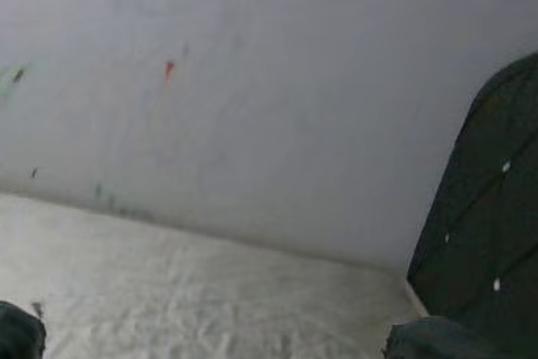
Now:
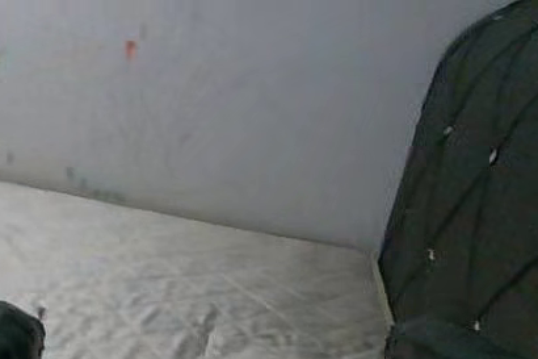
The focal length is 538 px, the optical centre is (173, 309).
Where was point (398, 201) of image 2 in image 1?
[430, 227]
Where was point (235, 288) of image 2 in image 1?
[294, 313]
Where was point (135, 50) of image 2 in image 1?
[174, 71]
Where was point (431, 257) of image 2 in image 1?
[495, 287]
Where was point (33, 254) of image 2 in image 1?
[89, 278]
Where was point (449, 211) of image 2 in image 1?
[521, 245]
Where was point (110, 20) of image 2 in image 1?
[151, 39]
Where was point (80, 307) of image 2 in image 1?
[160, 336]
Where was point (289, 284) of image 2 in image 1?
[340, 308]
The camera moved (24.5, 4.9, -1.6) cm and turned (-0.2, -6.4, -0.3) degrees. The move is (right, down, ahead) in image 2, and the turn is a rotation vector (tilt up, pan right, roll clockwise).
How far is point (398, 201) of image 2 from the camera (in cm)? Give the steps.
Same point in image 1: (430, 227)
Lens distortion: small
With the camera's turn undone = (430, 227) rotated by (0.2, 6.4, 0.3) degrees = (509, 221)
Disparity in x = 509 - 398 = 111 px
Pixels from centre = 509 - 173 = 336 px
Depth = (focal length × move right - pixels from centre × move ahead) / disparity = (538 × 24.5 - 336 × (-1.6)) / 111 = (13181 - (-537.6)) / 111 = 13718.6 / 111 = 123.6 cm
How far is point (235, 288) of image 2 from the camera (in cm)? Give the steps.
Same point in image 1: (294, 313)
Lens distortion: small
With the camera's turn undone = (294, 313) rotated by (0.2, 6.4, 0.3) degrees = (359, 312)
Disparity in x = 359 - 235 = 124 px
Pixels from centre = 359 - 173 = 186 px
Depth = (focal length × move right - pixels from centre × move ahead) / disparity = (538 × 24.5 - 186 × (-1.6)) / 124 = (13181 - (-297.6)) / 124 = 13478.6 / 124 = 108.7 cm
